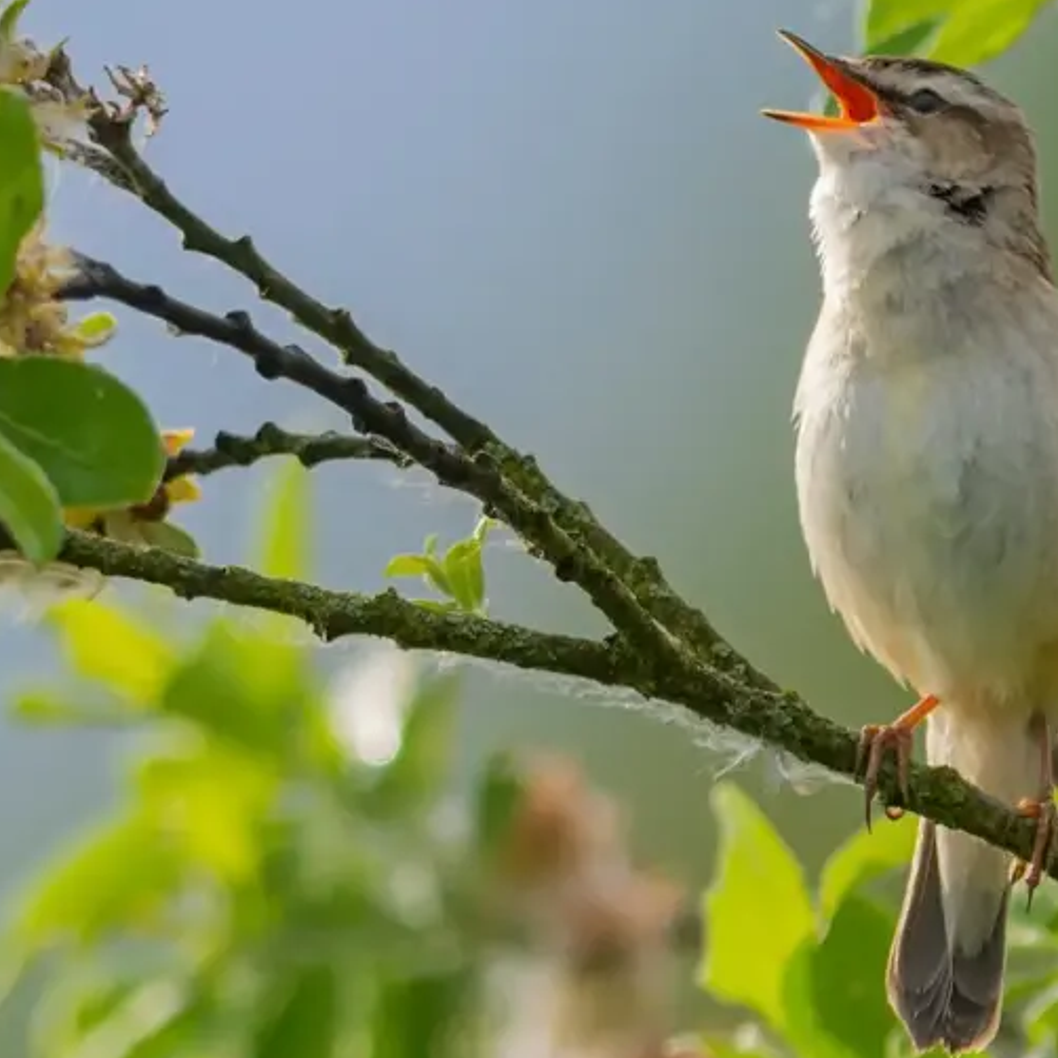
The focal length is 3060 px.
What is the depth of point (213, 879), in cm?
38.1
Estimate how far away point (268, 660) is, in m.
0.392
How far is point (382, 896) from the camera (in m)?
0.382
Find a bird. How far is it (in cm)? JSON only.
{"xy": [949, 487], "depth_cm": 38.6}
